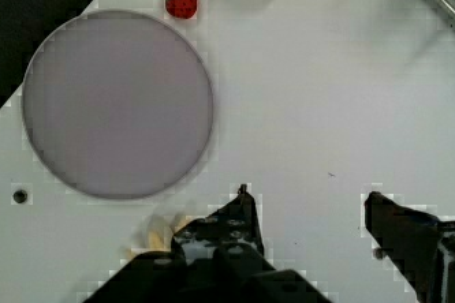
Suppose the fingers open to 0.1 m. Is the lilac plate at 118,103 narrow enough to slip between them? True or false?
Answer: false
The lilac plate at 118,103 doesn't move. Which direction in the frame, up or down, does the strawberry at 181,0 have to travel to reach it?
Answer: down
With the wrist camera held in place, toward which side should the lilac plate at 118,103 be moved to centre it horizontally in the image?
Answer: right
